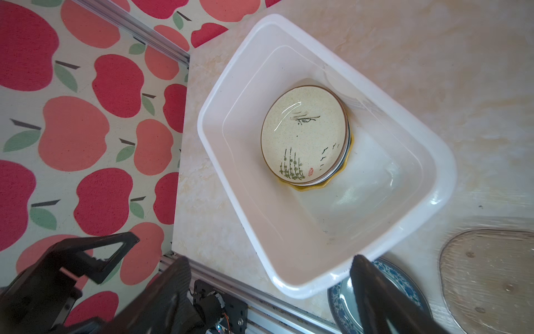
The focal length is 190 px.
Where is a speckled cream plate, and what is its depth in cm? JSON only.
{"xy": [304, 134], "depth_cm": 37.3}
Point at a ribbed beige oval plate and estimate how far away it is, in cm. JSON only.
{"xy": [486, 261], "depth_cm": 25.5}
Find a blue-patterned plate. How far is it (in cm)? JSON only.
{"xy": [342, 301], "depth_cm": 34.6}
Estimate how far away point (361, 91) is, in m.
0.201
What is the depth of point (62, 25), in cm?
49.2
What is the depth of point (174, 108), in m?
0.748
